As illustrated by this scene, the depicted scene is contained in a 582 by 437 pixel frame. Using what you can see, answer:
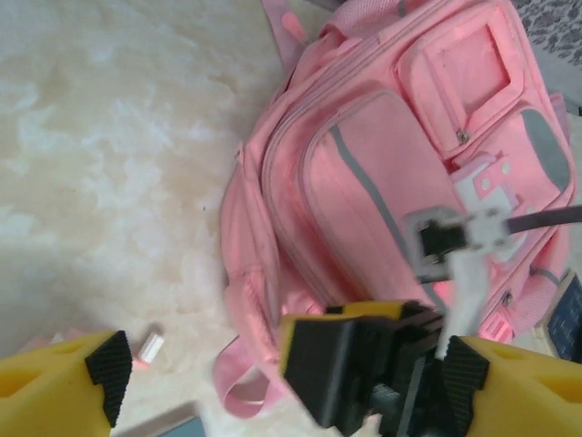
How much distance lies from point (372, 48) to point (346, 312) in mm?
222

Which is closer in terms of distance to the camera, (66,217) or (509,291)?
(66,217)

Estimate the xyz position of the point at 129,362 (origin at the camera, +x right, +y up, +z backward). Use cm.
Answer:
(-4.2, -3.8, -9.5)

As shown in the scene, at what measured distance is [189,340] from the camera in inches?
10.85

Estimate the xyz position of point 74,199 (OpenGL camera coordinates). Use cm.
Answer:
(-15.0, 1.5, -25.2)

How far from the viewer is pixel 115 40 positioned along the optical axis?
0.904 ft

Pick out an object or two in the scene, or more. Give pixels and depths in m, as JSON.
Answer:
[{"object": "backpack", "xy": [382, 173], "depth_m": 0.292}]

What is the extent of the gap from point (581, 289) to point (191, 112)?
57.4 cm

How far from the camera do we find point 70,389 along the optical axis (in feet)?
0.23

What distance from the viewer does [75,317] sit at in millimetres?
244

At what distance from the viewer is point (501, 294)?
0.36 meters

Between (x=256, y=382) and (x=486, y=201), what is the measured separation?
27.9 cm

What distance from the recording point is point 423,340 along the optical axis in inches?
6.81

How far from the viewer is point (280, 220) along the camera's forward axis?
0.26 meters

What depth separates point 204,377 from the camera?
0.909 feet

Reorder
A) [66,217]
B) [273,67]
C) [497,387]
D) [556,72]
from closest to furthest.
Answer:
1. [497,387]
2. [66,217]
3. [273,67]
4. [556,72]

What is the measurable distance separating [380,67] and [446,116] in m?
0.08

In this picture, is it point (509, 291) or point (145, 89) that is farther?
point (509, 291)
